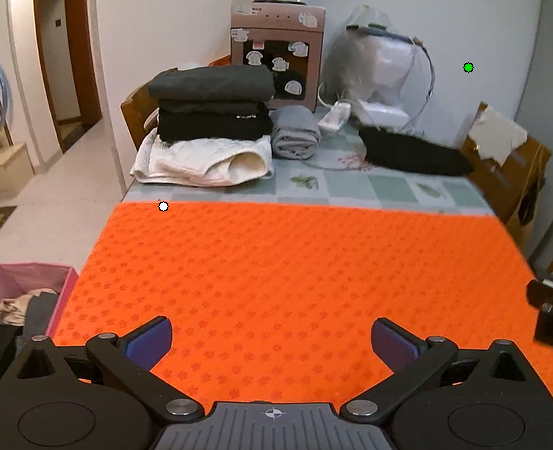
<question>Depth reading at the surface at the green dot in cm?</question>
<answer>around 99.4 centimetres</answer>
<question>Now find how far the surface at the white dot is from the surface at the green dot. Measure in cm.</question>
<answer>around 129.2 centimetres</answer>
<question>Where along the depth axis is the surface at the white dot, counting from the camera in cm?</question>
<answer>around 52.2 centimetres</answer>
